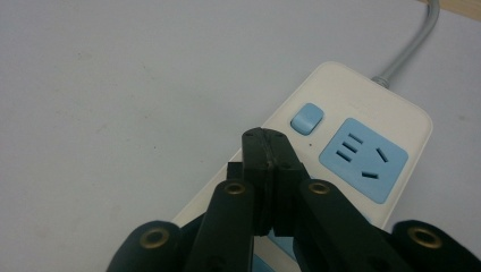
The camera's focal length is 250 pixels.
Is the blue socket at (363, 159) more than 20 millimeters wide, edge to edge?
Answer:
yep
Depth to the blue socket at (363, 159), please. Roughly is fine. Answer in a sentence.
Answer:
The blue socket at (363, 159) has a depth from the camera of 117 millimeters.
